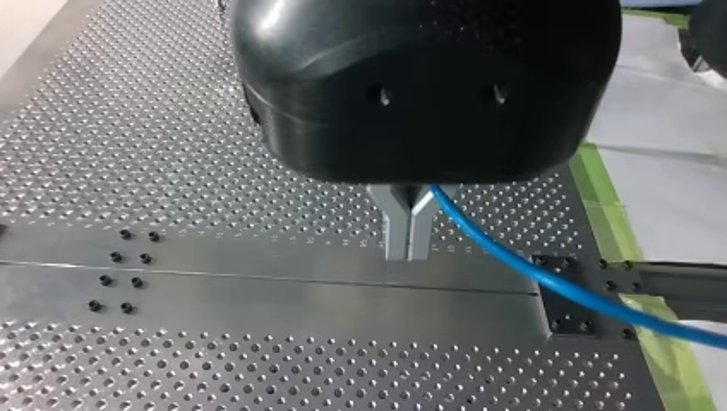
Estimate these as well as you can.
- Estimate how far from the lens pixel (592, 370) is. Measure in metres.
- 0.502 meters.
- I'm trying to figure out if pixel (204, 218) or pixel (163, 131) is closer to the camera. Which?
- Should be pixel (204, 218).
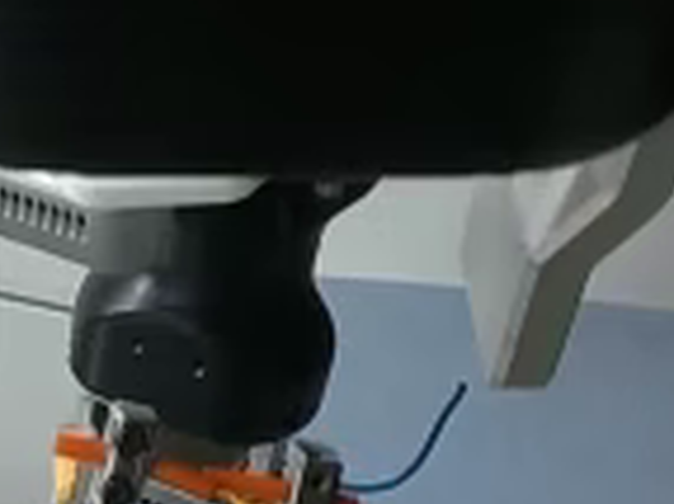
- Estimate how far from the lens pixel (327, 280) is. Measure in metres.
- 1.115 meters.
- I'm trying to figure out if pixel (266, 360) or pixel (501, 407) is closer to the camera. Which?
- Should be pixel (266, 360).
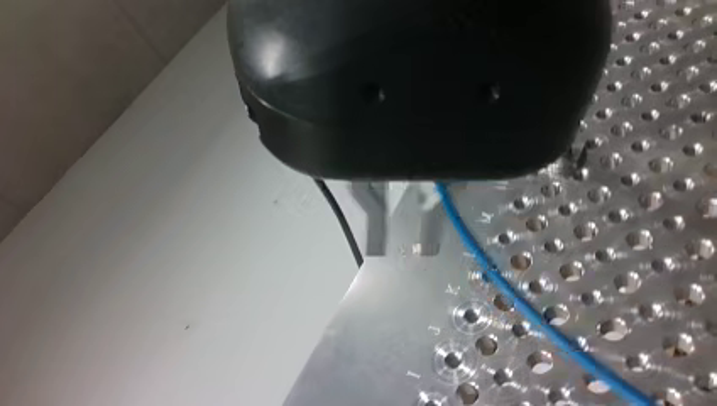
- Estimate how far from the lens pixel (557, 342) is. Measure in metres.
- 0.189 meters.
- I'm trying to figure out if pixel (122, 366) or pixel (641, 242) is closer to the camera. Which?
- Should be pixel (641, 242).
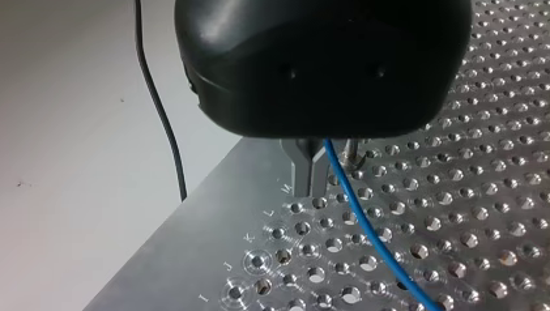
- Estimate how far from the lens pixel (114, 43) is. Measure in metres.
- 1.541 meters.
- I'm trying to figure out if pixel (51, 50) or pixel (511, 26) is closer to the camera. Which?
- Should be pixel (511, 26).
